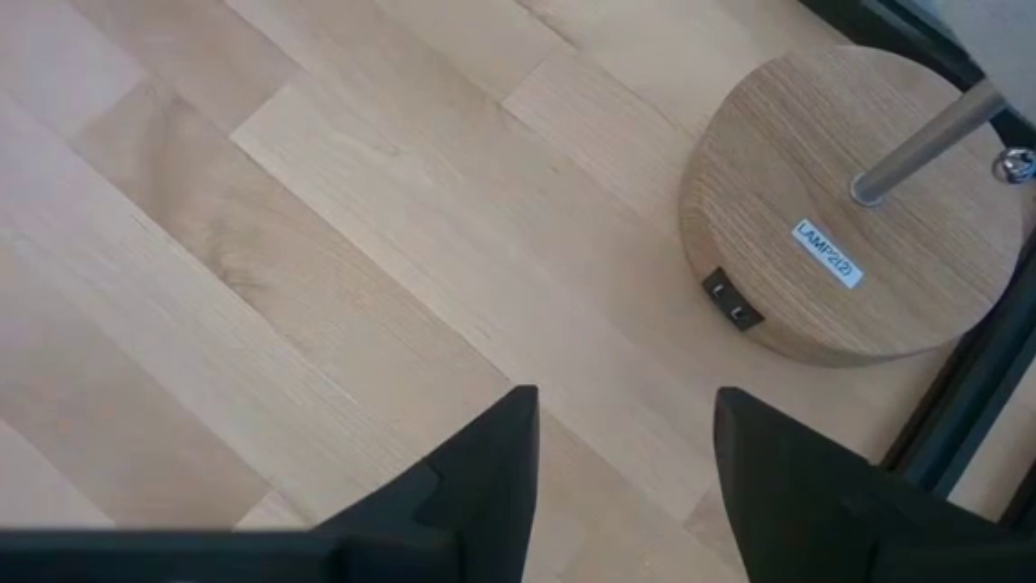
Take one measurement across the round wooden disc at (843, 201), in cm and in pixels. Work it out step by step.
Physical size ~ 13.5 cm
Opposite edges: (740, 83), (959, 334)
Apparent size = sqrt((959 - 740)**2 + (334 - 83)**2) = 333 px
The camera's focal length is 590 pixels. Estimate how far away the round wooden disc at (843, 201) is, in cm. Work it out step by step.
Depth = focal length * physical size / apparent size = 590 * 13.5 / 333 = 23.9 cm
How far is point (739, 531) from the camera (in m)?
0.095
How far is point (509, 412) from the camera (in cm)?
9.2
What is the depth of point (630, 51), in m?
0.286
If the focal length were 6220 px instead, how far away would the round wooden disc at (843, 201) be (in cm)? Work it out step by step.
Depth = focal length * physical size / apparent size = 6220 * 13.5 / 333 = 252.2 cm
